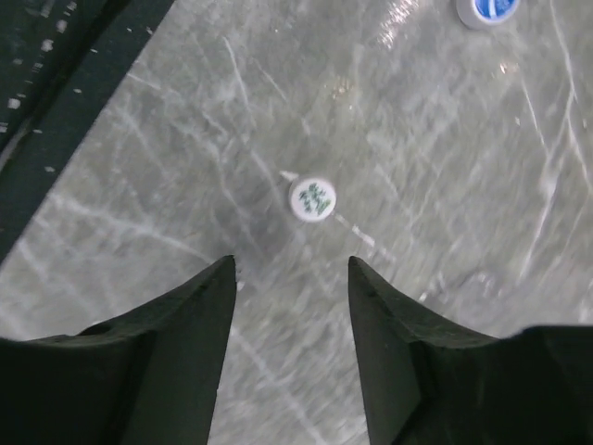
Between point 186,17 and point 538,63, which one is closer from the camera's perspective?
point 186,17

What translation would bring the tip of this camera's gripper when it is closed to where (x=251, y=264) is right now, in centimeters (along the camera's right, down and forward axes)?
(-3.1, 1.3, 10.9)

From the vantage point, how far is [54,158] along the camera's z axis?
0.719 feet

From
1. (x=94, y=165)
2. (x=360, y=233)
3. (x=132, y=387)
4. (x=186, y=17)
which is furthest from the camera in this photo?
(x=360, y=233)

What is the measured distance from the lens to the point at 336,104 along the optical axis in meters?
0.22

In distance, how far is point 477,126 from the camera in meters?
0.24

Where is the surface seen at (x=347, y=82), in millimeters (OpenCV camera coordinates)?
(27, -83, 218)

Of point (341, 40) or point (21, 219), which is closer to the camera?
point (341, 40)

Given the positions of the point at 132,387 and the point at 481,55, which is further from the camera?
the point at 481,55

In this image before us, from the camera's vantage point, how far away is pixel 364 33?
20.9 cm

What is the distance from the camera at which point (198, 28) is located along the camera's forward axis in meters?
0.20

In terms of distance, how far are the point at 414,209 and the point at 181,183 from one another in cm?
15.8

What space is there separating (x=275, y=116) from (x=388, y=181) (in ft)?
0.28

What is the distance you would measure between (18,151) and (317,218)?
0.611ft

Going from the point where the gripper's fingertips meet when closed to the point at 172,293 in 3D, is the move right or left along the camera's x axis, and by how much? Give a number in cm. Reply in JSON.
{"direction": "left", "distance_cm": 3.2}

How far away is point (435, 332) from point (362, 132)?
176 millimetres

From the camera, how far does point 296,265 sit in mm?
262

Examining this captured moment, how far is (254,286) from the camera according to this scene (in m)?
0.27

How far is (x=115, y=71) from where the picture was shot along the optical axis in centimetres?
20.7

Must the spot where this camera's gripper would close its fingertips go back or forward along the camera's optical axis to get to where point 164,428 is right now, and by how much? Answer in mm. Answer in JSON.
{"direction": "back", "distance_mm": 70}

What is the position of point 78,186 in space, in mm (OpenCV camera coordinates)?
(-139, -21, 224)

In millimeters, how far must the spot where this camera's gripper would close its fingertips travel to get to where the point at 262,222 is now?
101

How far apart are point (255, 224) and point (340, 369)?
0.492 feet

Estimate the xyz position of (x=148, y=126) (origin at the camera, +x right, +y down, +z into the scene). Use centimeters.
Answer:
(-9.2, -5.6, 21.5)

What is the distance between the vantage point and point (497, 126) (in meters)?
0.24

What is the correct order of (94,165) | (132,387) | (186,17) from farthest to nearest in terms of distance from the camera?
(94,165) → (186,17) → (132,387)

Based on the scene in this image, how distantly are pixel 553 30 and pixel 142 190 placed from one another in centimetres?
27.2
